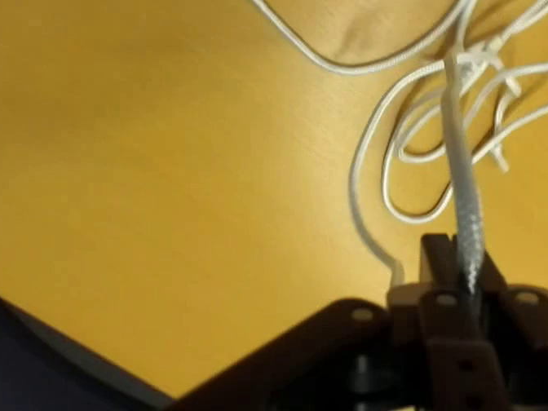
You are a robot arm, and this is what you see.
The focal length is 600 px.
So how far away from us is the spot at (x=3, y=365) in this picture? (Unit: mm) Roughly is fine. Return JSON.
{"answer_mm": 702}
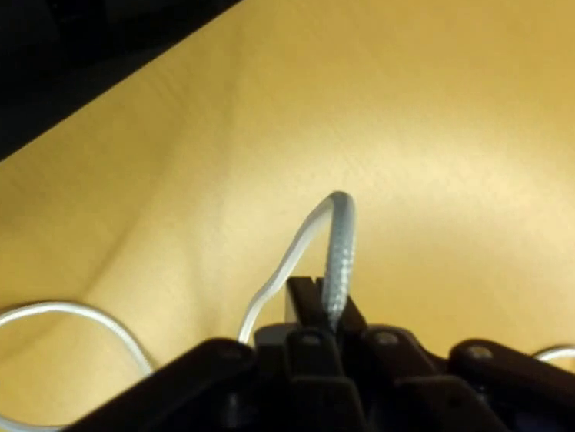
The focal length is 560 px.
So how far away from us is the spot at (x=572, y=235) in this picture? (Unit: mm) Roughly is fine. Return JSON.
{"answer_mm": 458}
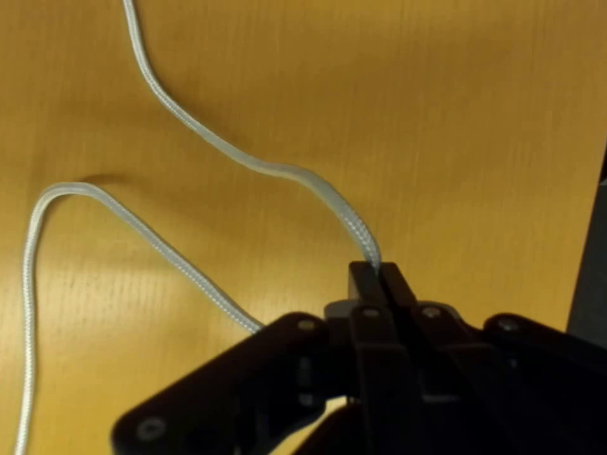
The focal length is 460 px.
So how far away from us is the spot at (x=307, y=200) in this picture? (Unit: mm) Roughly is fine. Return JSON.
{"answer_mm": 311}
